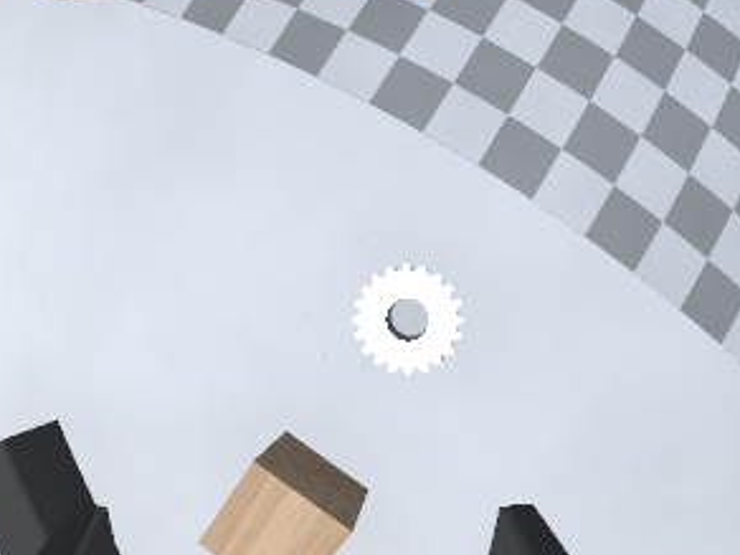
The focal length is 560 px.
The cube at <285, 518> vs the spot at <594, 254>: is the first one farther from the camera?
No

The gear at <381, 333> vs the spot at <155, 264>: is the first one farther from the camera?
No

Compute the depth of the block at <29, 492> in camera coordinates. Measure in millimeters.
151 millimeters

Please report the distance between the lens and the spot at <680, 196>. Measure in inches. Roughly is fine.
6 inches

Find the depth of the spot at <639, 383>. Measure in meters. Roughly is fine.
0.16 meters

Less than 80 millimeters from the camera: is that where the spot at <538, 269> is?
No

